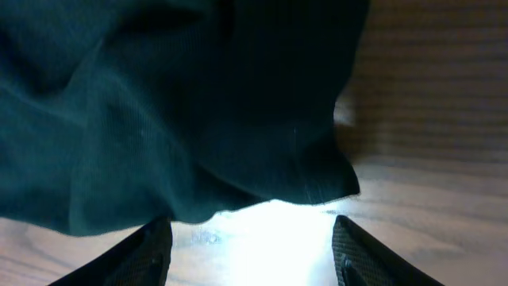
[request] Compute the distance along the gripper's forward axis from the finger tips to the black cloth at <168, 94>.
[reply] 1.8 centimetres
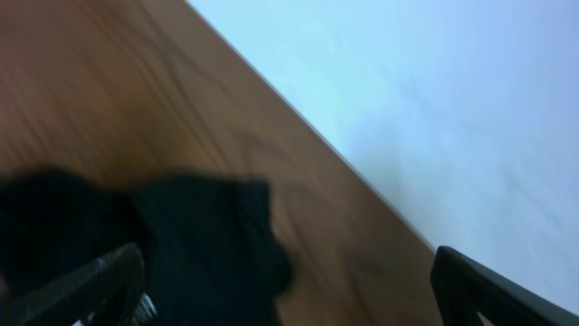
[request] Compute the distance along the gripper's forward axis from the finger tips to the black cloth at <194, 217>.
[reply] 17.3 centimetres
